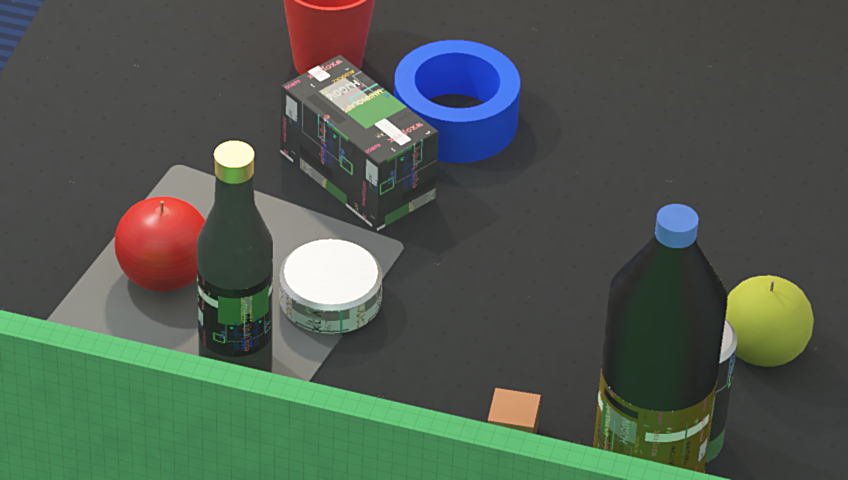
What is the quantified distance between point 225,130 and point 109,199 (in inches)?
5.28

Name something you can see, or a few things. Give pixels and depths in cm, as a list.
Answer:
- box [359,142]: 275.9 cm
- bottle [662,349]: 238.9 cm

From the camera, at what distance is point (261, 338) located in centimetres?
261.7

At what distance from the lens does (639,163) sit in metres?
2.869

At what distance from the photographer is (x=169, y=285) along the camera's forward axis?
2.696 metres

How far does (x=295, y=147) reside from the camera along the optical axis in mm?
2838

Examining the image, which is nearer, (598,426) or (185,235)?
(598,426)

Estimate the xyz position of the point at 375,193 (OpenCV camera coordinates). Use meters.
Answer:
(-0.041, -0.039, 2.767)

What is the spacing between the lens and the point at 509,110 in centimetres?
285.2

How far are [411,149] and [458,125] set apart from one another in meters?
0.085

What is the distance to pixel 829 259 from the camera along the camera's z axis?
2787mm

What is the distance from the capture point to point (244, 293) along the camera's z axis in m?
2.571

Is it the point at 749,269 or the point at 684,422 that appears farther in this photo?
the point at 749,269

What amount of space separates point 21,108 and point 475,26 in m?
0.425

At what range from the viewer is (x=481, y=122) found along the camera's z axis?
111.61 inches

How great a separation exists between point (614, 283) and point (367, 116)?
1.445 feet

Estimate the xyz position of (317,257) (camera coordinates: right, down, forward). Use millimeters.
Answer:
(-89, 15, 2713)
